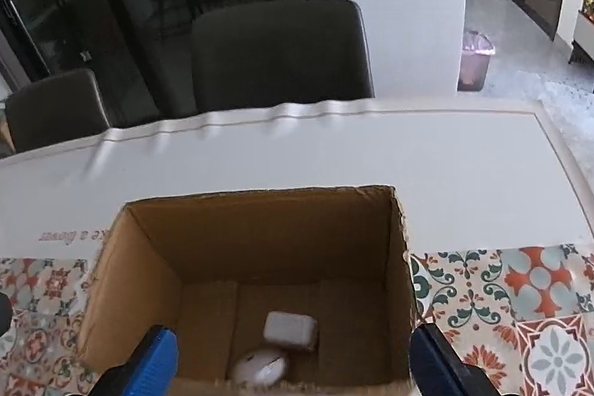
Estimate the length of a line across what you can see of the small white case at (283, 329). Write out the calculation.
Physical span ≈ 4.9 cm
Endpoints: (264, 327), (318, 335)
Span in the image = √((318 − 264)² + (335 − 327)²) = 55 px
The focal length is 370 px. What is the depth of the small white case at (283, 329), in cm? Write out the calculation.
Distance = focal length × physical span ÷ span in the image = 370 × 4.9 ÷ 55 = 33.0 cm
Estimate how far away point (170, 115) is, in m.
1.790
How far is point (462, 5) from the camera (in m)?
1.105
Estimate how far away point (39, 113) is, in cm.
71.3
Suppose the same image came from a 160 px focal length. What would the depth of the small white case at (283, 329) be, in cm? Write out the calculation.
Distance = focal length × physical span ÷ span in the image = 160 × 4.9 ÷ 55 = 14.3 cm
